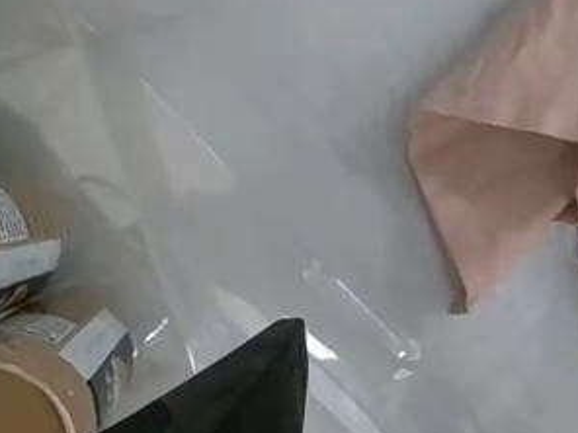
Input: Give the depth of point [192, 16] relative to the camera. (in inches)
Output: 12.1 inches
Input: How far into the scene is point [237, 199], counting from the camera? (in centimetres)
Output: 31.0 centimetres
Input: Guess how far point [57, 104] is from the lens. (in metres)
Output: 0.307 metres
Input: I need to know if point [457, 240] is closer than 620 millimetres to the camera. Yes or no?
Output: Yes
